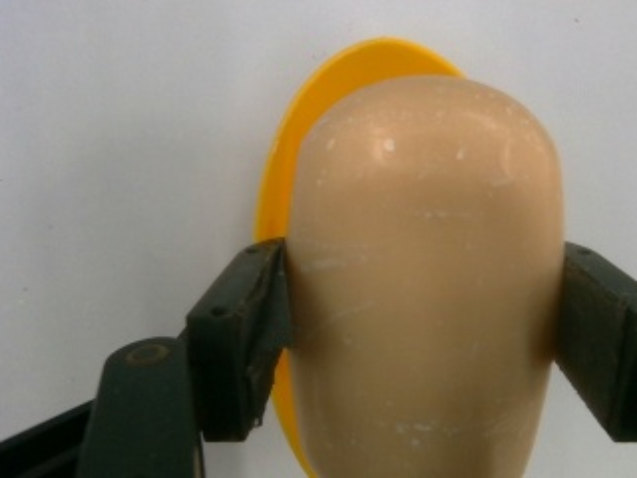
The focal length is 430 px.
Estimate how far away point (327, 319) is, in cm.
8.0
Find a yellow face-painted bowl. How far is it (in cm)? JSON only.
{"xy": [383, 58], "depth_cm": 16.3}
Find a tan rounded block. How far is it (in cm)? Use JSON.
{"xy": [426, 234], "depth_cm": 7.1}
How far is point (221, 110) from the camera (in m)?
0.16
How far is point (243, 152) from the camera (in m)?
0.16
